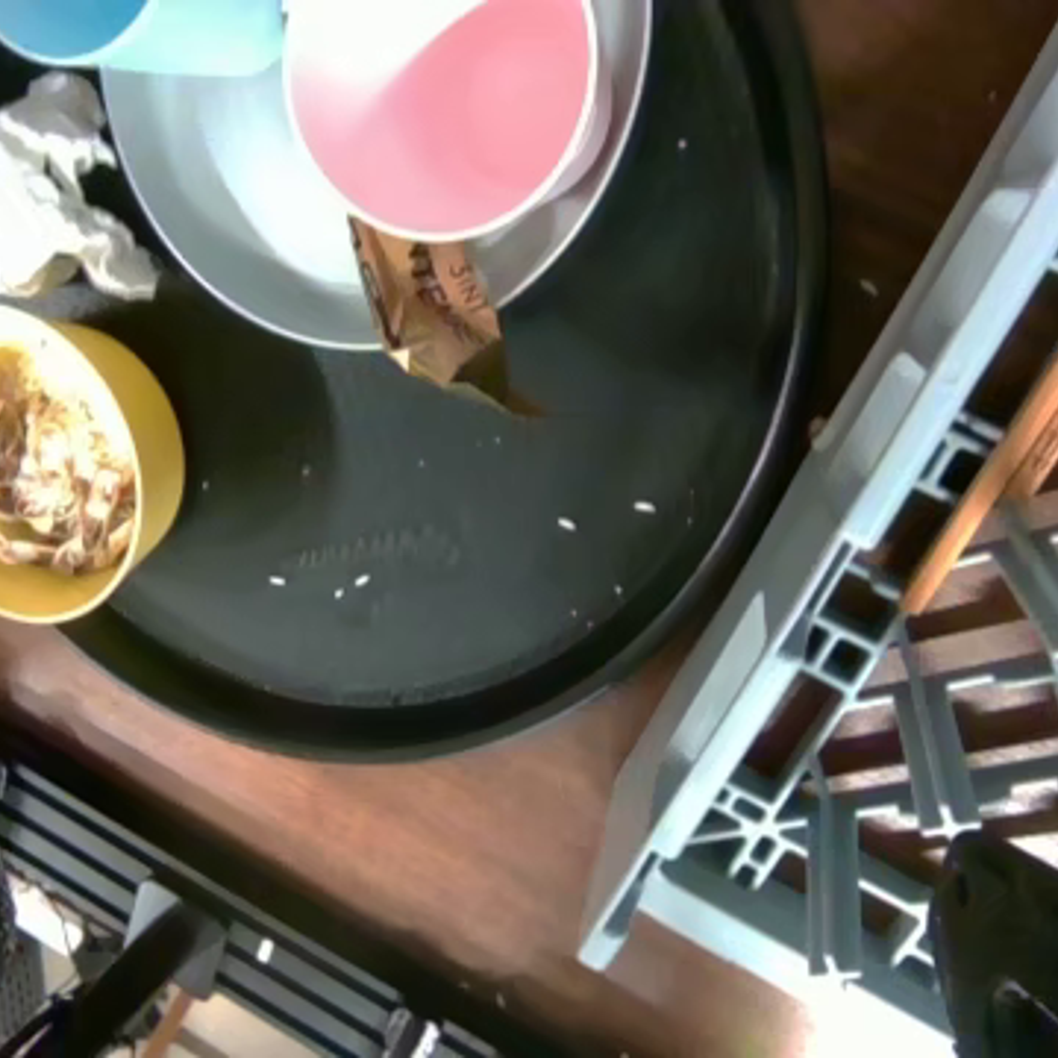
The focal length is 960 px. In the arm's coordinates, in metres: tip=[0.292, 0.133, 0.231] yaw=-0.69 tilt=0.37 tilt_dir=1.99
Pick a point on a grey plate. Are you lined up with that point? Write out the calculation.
Grey plate: at (239, 201)
Spot straight below the gripper: (697, 450)
Gap right in the image ≈ -0.166 m
Gap up in the image ≈ 0.081 m
Image right, in the arm's axes = (cos(yaw), sin(yaw)) = (cos(-0.69), sin(-0.69)) = (0.771, -0.637)
Image up, in the arm's axes = (-sin(yaw), cos(yaw)) = (0.637, 0.771)
Move = gap right × image right + gap up × image up = -0.166 × (0.771, -0.637) + 0.081 × (0.637, 0.771) = (-0.076, 0.168) m
New position = tip + move = (0.292, 0.133) + (-0.076, 0.168) = (0.216, 0.301) m
Distance to move = √((-0.076)² + 0.168²) = 0.184 m
Lined up (within 0.02 m)? 0.184 ≥ 0.02, so no
